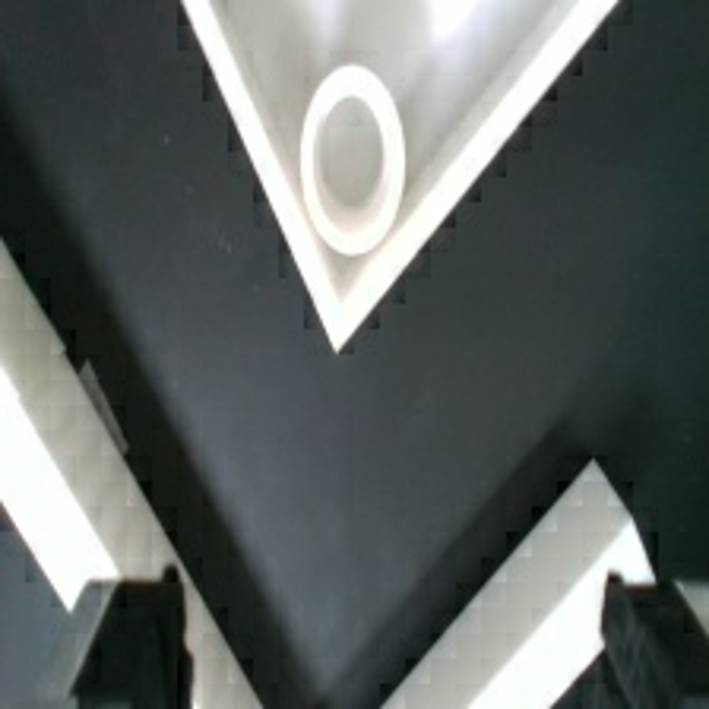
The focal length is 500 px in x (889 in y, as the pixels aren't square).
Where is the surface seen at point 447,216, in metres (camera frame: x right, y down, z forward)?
(0.033, -0.028, 0.186)

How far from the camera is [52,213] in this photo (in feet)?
0.594

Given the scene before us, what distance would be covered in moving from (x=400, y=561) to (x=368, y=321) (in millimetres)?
60

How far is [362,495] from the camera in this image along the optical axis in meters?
0.204

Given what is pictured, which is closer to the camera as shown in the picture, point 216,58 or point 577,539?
point 216,58

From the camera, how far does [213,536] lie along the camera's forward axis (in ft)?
0.671

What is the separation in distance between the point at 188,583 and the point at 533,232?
0.156m

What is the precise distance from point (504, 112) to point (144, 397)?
144 millimetres

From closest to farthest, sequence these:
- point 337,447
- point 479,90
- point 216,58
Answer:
point 216,58, point 479,90, point 337,447

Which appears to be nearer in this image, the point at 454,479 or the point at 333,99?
the point at 333,99

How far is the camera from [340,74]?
0.154 metres

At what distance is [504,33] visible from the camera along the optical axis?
0.582 feet

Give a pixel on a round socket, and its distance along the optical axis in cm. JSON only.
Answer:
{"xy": [349, 153], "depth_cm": 18.2}

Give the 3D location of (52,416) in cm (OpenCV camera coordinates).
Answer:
(-10.8, 1.3, 17.6)

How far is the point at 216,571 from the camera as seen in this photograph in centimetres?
20.7

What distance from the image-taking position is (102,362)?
0.191m

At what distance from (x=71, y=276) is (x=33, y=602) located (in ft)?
0.268

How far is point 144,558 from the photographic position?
0.615 ft
